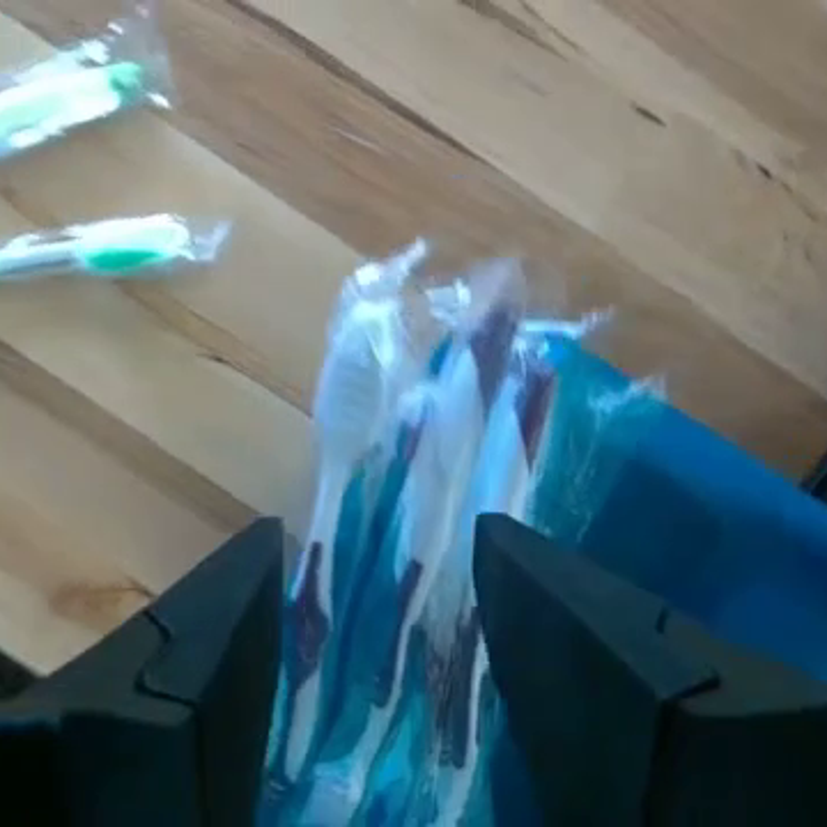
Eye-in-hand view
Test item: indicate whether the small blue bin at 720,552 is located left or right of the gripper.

Right.

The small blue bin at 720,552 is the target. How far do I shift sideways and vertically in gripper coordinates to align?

Right by 0.08 meters; down by 0.03 meters.

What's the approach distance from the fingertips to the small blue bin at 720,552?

Roughly 0.05 meters.

